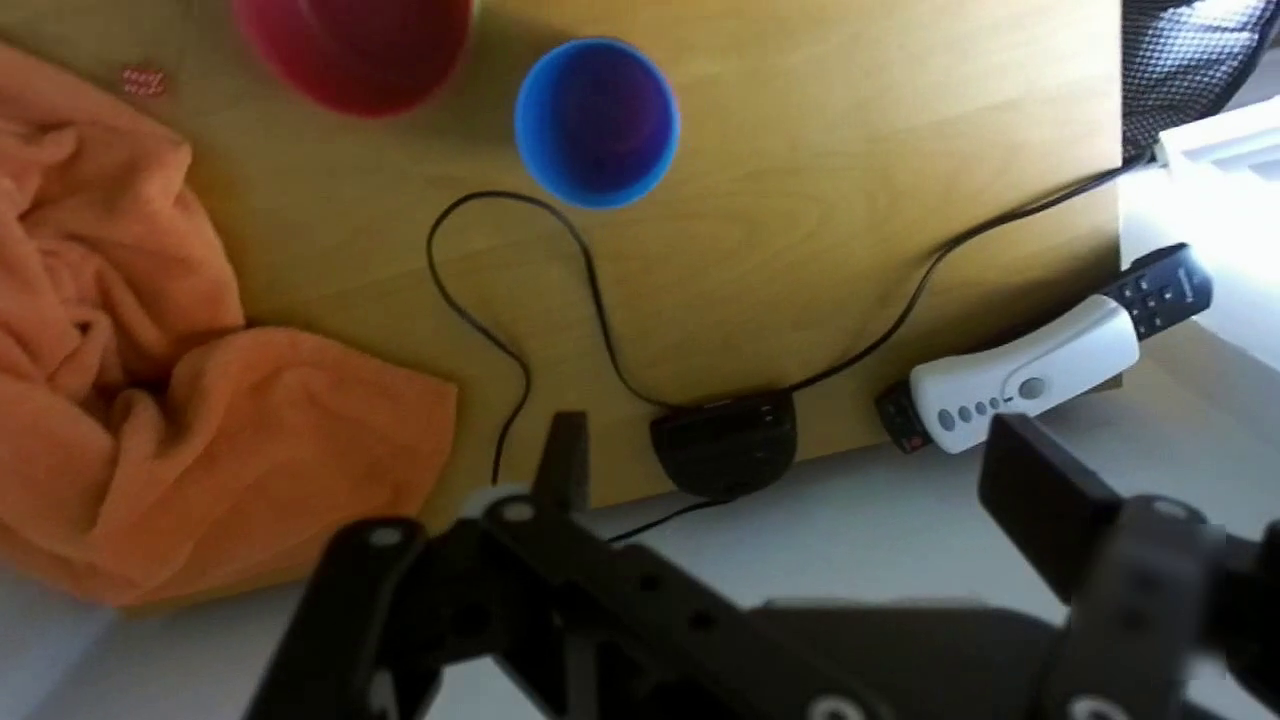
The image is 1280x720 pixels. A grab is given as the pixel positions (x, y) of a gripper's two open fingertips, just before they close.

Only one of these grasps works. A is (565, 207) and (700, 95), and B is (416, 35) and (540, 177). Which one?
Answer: A

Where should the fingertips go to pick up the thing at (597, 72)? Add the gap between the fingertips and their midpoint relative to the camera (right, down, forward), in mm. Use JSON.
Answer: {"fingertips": [[513, 74], [633, 205]], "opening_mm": 87, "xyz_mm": [-35, -112, 373]}

